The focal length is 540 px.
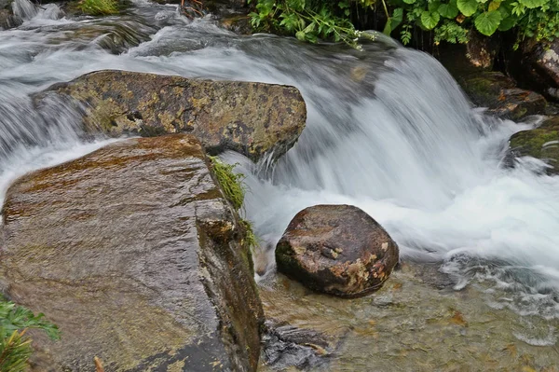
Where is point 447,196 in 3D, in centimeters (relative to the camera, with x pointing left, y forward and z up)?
(-166, 529, -10)

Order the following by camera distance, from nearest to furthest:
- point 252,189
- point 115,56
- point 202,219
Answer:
point 202,219, point 252,189, point 115,56

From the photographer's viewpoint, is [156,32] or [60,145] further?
[156,32]

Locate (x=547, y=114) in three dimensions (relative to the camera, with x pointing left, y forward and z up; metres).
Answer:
(-3.30, 6.59, 0.88)

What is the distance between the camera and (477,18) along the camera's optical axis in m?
6.60

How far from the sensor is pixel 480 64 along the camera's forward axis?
7.34 meters

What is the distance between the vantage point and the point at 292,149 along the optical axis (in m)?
5.09

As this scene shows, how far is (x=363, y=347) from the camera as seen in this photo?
10.6ft

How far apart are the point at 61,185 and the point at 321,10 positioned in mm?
4897

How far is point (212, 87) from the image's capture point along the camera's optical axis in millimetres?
4602

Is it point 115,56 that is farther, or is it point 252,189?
point 115,56

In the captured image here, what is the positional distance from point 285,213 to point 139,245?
2.19m

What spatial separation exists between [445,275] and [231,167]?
1777 millimetres

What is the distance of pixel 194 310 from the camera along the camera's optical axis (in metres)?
2.30

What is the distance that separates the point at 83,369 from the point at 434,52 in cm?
654

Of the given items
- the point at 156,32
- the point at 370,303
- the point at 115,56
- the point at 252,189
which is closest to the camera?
the point at 370,303

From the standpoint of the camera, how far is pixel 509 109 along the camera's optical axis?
260 inches

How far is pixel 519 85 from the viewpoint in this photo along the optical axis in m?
7.20

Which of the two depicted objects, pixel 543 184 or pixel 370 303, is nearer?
pixel 370 303

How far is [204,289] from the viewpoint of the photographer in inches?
94.0

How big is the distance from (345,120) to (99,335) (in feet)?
12.8

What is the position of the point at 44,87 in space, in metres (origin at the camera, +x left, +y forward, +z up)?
(2.14, 4.86, 0.90)

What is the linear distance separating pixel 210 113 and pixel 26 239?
6.99 feet
